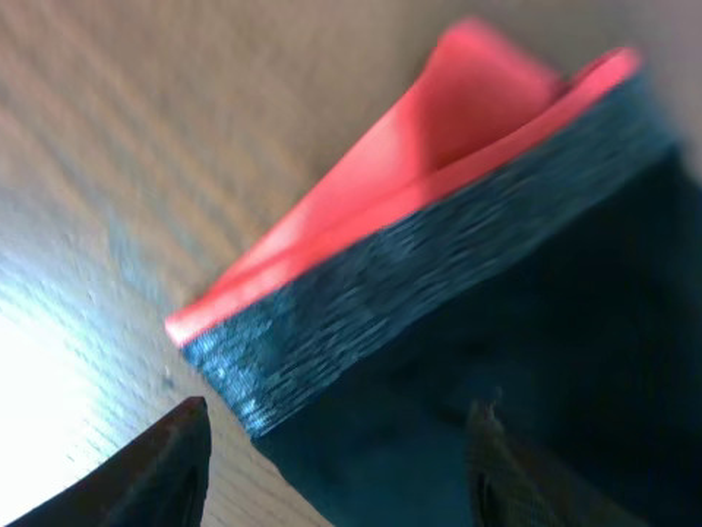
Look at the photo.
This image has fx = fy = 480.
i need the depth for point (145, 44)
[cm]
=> 16.2
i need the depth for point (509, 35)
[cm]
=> 20.1
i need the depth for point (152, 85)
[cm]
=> 16.3
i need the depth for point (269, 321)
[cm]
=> 16.6
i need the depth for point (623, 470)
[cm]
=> 21.0
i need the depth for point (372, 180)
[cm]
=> 17.2
